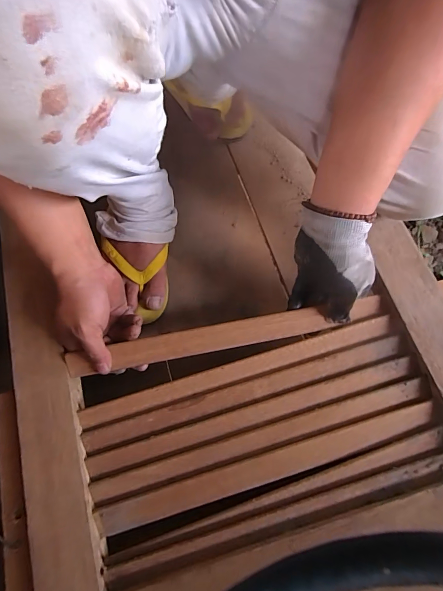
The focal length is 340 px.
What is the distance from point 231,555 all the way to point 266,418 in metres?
0.13

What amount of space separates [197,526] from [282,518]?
87mm

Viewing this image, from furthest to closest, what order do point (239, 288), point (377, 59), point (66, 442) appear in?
point (239, 288) > point (66, 442) > point (377, 59)

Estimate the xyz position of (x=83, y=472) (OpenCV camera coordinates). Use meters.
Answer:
(-0.146, 0.187, 0.361)

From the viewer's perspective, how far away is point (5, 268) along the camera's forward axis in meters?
0.43

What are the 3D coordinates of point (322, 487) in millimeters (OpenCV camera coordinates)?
(104, 198, 354)

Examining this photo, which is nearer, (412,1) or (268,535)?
(412,1)

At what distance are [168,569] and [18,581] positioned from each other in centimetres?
14.8

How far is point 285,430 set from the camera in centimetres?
37.3

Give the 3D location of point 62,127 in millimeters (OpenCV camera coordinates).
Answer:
(-75, -79, 160)

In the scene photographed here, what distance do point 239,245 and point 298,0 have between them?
0.991 ft

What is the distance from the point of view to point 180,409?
1.257ft

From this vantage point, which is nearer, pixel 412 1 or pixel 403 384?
pixel 412 1

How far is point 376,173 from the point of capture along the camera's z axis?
0.30m

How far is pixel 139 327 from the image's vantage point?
39.0 centimetres

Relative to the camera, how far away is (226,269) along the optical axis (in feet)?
1.70

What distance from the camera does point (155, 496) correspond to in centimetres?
35.4

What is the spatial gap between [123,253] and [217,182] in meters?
0.20

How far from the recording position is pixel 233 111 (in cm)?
59.0

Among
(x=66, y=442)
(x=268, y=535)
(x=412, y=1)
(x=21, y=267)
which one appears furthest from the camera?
(x=21, y=267)

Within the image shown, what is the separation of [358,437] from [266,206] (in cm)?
35.9

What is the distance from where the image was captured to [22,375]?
39.2 cm

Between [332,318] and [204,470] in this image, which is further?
[332,318]
